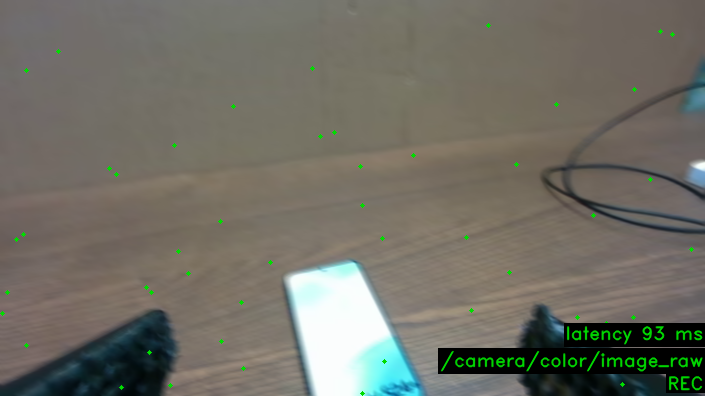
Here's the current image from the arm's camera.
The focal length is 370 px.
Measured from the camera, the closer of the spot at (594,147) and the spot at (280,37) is the spot at (280,37).
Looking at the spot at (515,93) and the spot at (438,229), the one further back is the spot at (515,93).
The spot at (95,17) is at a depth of 18.1 inches.
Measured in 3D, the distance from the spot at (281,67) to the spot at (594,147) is 21.7 inches.
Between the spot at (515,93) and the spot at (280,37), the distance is 17.2 inches.
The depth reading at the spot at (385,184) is 21.2 inches.
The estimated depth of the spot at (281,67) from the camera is 21.7 inches.
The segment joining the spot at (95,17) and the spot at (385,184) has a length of 16.9 inches.
